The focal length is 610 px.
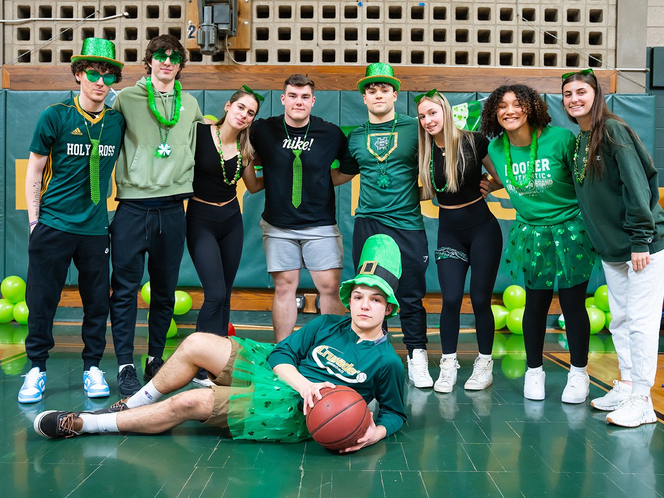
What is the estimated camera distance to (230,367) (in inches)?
106

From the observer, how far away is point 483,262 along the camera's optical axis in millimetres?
3619

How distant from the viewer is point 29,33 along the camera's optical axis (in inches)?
261

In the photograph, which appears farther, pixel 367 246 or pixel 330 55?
pixel 330 55

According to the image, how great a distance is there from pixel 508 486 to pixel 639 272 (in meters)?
1.36

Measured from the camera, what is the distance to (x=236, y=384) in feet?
8.68

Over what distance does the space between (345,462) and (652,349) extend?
1677 mm

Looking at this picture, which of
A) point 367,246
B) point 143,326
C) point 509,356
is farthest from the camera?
point 143,326

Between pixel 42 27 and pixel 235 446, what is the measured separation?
225 inches

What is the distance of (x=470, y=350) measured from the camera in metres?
5.07

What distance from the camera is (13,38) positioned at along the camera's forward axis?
6516mm

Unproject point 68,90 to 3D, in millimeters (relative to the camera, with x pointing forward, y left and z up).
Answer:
(6397, 2756, 1661)

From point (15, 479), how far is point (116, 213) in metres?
1.68

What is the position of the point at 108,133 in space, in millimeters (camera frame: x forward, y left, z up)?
(3404, 1241, 645)

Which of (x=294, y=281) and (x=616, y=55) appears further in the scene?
(x=616, y=55)

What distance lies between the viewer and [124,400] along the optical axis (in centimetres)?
294

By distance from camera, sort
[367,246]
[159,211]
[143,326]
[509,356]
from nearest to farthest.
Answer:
[367,246] → [159,211] → [509,356] → [143,326]

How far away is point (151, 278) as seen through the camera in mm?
3690

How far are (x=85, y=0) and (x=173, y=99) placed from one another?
3823 millimetres

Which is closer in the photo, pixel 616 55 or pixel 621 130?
pixel 621 130

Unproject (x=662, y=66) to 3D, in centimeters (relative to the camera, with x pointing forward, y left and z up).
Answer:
(687, -370, 204)

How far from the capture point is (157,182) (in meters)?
3.44

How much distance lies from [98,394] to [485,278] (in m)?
2.31
